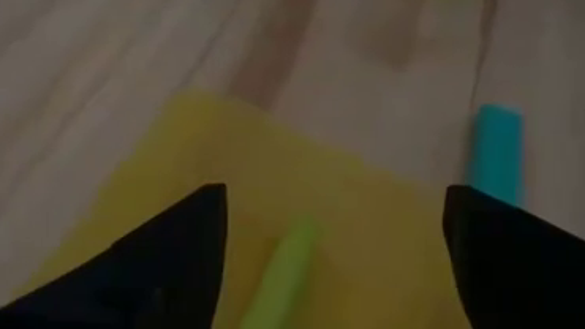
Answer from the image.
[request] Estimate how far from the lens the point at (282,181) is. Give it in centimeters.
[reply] Around 26.1 centimeters
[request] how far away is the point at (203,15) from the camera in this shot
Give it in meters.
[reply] Around 0.315 meters
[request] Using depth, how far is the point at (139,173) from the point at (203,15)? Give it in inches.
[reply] Around 4.7 inches
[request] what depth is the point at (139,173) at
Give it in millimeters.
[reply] Around 248 millimeters
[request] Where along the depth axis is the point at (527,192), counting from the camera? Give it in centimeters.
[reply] Around 29.0 centimeters
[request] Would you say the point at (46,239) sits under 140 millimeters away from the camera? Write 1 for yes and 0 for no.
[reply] 0
